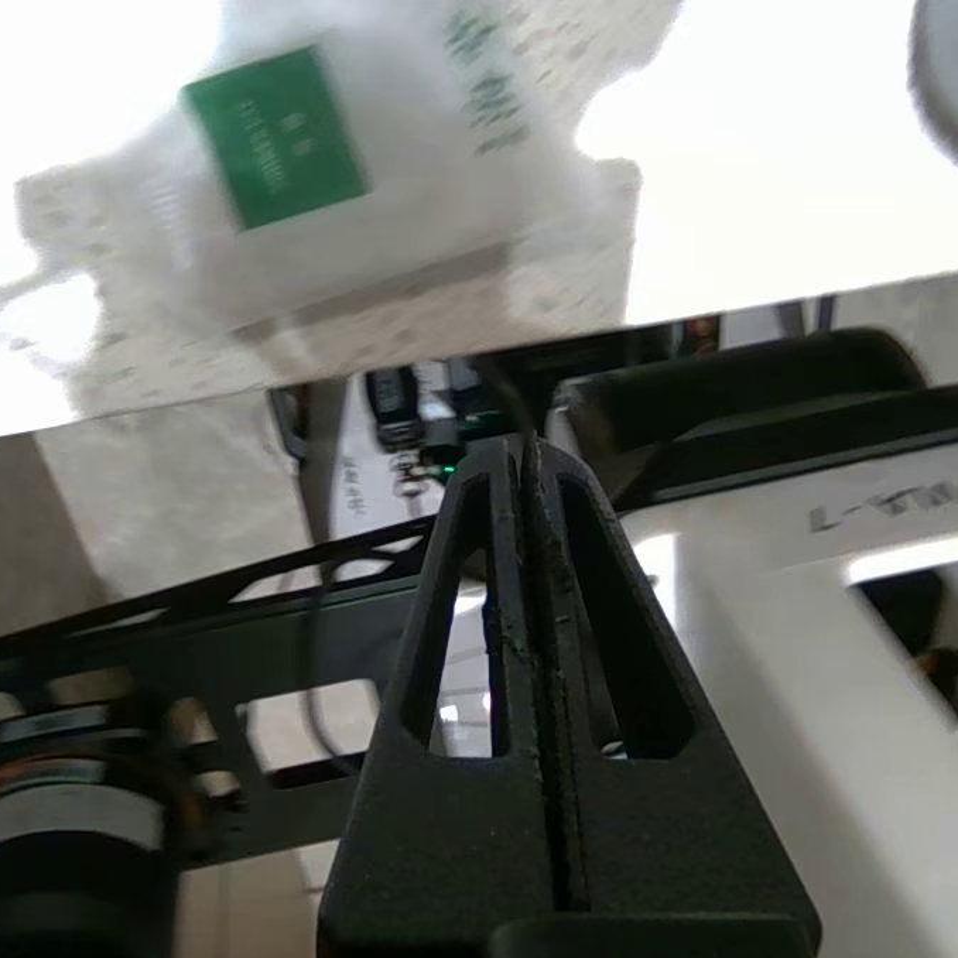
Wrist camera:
range to the green label = 170 mm
the green label width estimate = 26 mm
